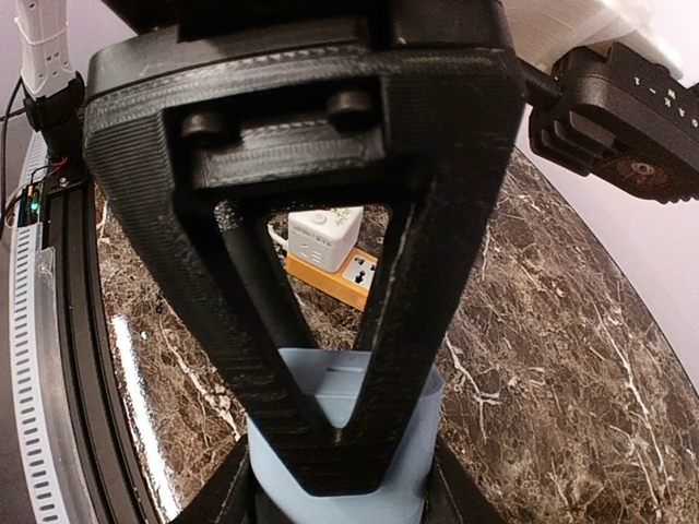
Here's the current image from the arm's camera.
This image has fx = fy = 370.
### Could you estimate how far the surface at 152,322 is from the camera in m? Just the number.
0.347

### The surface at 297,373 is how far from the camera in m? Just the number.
0.073

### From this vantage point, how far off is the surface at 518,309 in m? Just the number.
0.425

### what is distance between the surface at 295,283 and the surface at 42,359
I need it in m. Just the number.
0.293

